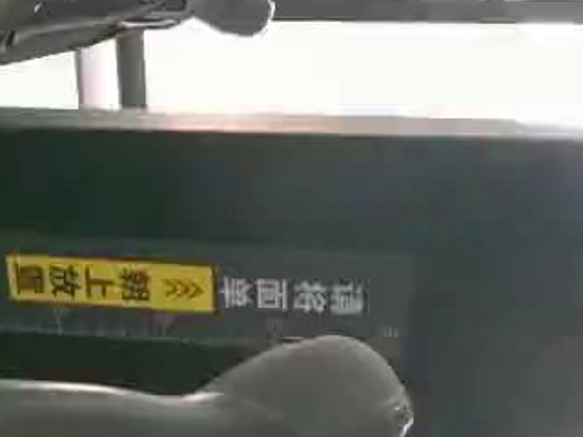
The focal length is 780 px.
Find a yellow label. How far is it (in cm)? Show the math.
Location: (50, 279)
Edges: (8, 276), (212, 289)
Size in pixels = sqrt((212 - 8)**2 + (289 - 276)**2) = 204 px
Real size ~ 8.8 cm
Distance from the camera = focal length * real size / size in pixels = 780 * 8.8 / 204 = 33.6 cm
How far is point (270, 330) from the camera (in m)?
0.318
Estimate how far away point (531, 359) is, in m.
0.310
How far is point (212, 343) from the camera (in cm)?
32.3
